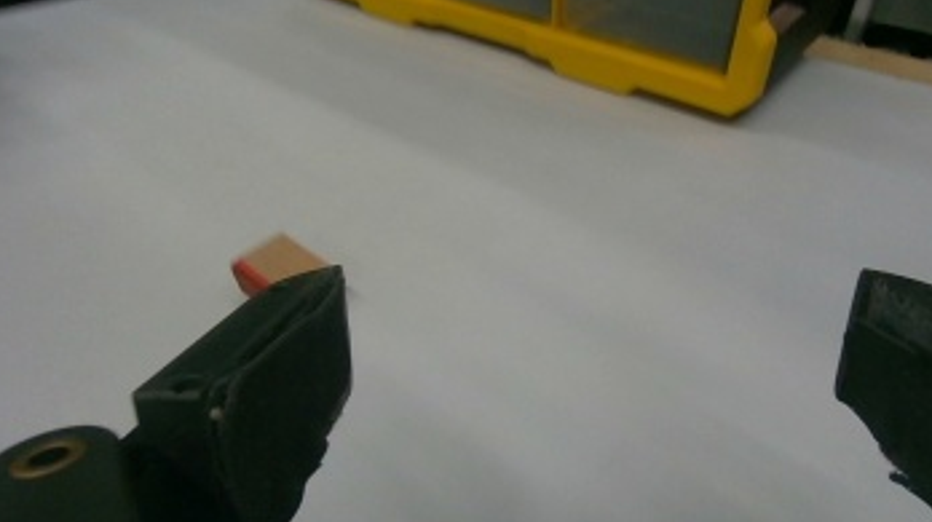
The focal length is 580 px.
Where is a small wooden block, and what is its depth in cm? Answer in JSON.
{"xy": [277, 261], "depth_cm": 22.6}
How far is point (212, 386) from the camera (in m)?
0.061
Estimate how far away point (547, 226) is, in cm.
26.5
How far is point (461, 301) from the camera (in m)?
0.231
